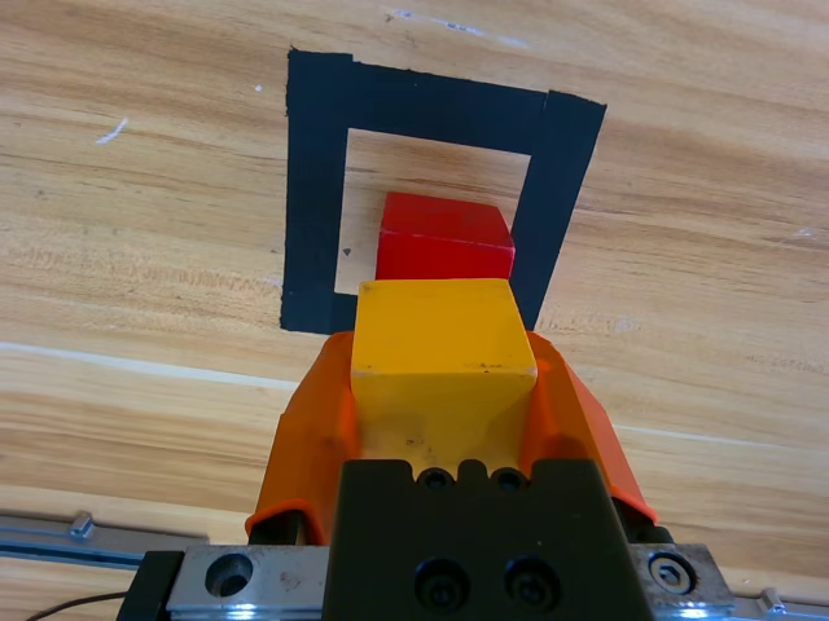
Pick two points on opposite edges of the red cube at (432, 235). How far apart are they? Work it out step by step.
Physical size ≈ 4.0 cm
Edges: (380, 235), (511, 235)
Size in pixels = 511 − 380 = 131 px
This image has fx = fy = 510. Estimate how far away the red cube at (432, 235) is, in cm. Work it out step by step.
Depth = focal length × physical size / size in pixels = 510 × 4.0 / 131 = 15.6 cm
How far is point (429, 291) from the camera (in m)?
0.138
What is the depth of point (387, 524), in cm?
7.2
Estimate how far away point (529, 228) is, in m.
0.185
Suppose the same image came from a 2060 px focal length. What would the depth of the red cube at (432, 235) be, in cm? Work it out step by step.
Depth = focal length × physical size / size in pixels = 2060 × 4.0 / 131 = 62.9 cm
